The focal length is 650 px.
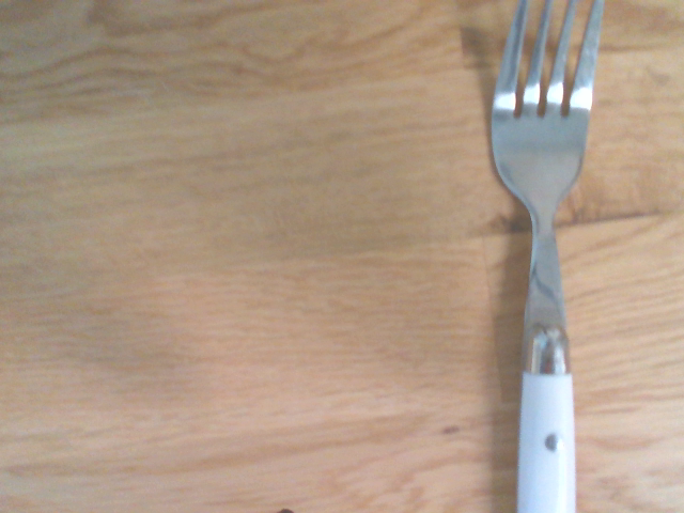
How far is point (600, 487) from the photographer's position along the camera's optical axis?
0.635 feet

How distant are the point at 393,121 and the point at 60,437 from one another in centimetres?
13.3

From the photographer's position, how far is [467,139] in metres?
0.190

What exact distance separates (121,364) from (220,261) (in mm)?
41

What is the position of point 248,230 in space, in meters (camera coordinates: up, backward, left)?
(0.006, -0.189, 0.028)

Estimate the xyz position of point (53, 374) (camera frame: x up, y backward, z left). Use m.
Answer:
(-0.036, -0.188, 0.083)

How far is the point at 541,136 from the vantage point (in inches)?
7.40

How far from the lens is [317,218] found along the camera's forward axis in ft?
0.621

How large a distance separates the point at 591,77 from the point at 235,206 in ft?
0.359

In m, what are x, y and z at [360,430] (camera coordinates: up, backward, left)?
(-0.053, -0.191, -0.005)

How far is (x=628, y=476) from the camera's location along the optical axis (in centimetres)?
19.3

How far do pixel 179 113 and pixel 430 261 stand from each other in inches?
3.33

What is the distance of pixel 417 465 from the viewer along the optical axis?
19.1 cm

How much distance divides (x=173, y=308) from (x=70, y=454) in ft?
0.170

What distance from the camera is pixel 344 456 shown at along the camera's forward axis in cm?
19.1

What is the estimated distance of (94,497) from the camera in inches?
7.46

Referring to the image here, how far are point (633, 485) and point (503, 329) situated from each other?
60 mm

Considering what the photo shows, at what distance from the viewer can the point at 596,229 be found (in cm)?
19.2
